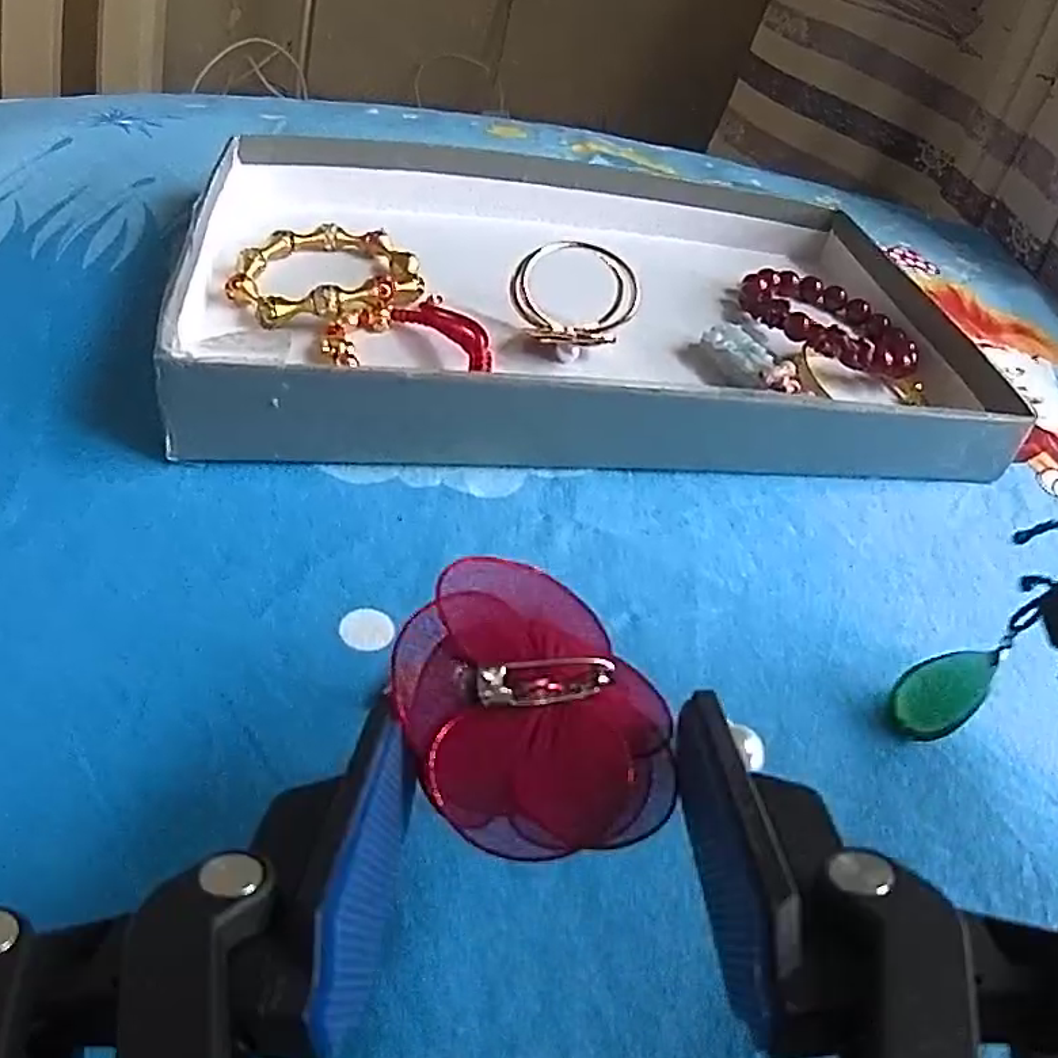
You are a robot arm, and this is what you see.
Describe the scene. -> A gripper with black and blue jaws is positioned around a sheer red flower with a metal pin, above a bright blue patterned surface. Behind it, a shallow open box with a white interior holds bracelets and other jewelry. A green teardrop pendant on a dark cord lies to the right.
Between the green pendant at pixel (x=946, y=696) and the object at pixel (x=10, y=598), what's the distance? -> 0.23m
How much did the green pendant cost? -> Can't tell from the photo.
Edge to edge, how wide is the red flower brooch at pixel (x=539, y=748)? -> 0.05m
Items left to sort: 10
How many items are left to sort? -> 10 items
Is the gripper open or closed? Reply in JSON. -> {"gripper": "open"}
